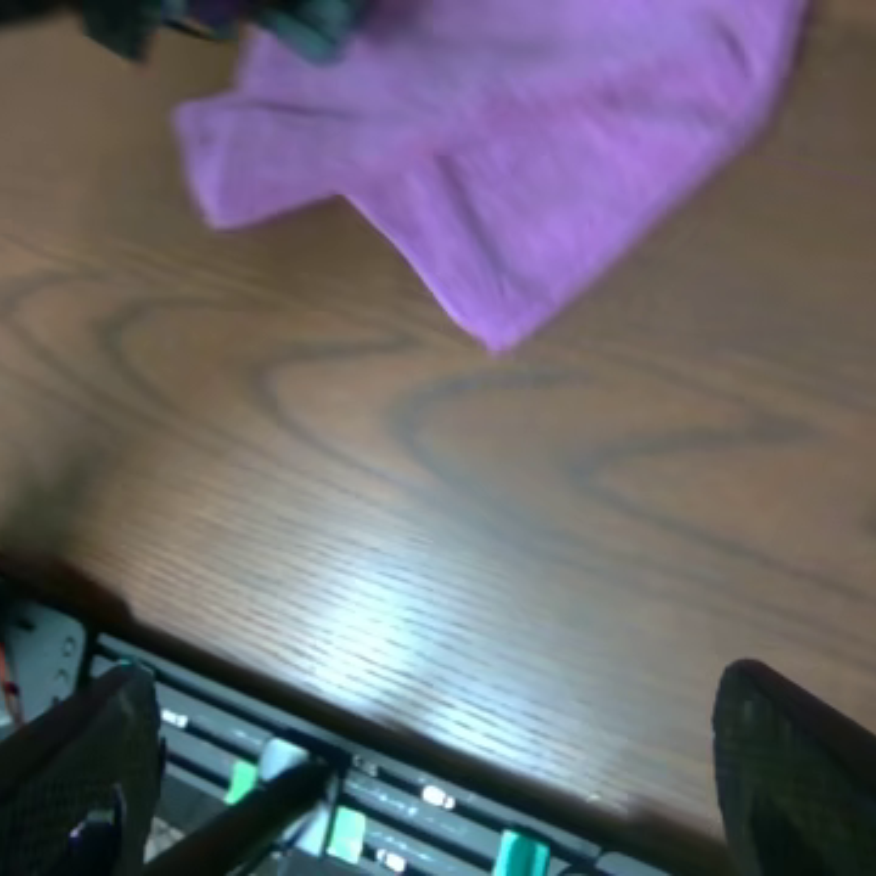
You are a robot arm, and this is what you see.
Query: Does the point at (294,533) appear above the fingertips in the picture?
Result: Yes.
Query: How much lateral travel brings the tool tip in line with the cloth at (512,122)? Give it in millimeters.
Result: For the cloth at (512,122): 42 mm right.
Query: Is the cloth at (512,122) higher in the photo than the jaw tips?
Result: Yes.
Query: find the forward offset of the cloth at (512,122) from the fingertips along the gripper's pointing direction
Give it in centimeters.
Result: Around 36.9 cm forward.
